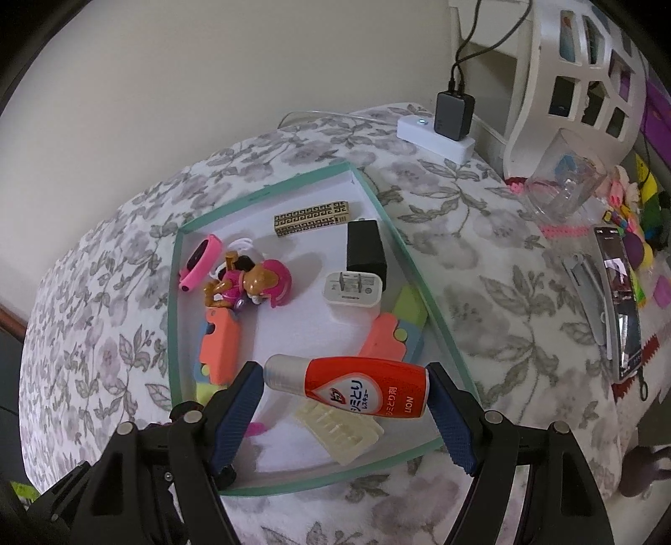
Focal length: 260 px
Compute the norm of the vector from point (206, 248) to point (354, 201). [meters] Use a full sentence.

From point (206, 248) to point (354, 201) it is 0.169 m.

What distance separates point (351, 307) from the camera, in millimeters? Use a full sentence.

Measured from the camera, point (351, 307) is 180 mm away.

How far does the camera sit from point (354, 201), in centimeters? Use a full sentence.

The estimated depth of point (354, 201) from the camera is 27.7 cm.

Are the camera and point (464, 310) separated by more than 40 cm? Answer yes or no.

No.

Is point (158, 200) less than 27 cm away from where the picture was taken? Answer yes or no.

No.

